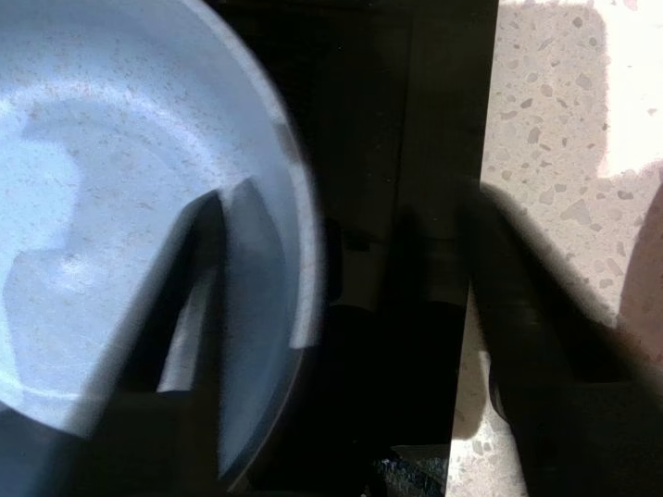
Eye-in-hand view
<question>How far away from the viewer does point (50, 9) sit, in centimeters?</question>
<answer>12.3cm</answer>
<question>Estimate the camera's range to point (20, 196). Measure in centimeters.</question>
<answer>14.5cm</answer>
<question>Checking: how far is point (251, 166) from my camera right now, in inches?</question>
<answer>5.4in</answer>
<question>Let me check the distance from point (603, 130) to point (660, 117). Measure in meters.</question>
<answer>0.016m</answer>
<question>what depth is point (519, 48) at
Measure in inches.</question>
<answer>6.7in</answer>
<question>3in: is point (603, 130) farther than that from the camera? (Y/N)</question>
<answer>Y</answer>
